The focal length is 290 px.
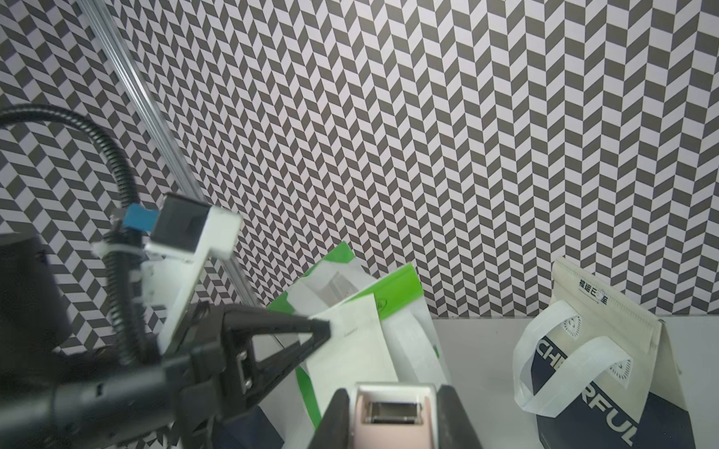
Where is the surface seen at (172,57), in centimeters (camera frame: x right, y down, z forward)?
(-39.6, -33.0, 65.9)

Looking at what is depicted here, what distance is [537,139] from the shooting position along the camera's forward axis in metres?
0.453

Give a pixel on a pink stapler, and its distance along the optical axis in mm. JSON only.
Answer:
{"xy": [391, 441], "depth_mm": 64}

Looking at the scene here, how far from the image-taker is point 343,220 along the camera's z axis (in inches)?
25.95

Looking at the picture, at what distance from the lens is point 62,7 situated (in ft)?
2.063

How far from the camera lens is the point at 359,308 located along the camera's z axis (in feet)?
0.827

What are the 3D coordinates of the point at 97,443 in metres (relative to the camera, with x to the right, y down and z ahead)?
(-0.154, 0.121, 0.173)

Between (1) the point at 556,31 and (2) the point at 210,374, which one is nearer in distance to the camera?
(2) the point at 210,374

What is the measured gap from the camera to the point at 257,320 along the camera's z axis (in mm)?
216

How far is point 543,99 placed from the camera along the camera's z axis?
17.00 inches

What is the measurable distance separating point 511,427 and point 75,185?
0.886 m

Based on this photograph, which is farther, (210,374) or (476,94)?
(476,94)

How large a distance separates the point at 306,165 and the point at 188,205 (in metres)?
0.460

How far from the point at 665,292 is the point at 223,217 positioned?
0.679 meters

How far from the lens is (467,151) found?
1.650 ft

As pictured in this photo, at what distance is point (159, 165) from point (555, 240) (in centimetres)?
89.9

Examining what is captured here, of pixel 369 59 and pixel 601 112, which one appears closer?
pixel 601 112

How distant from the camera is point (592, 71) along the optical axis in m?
0.398
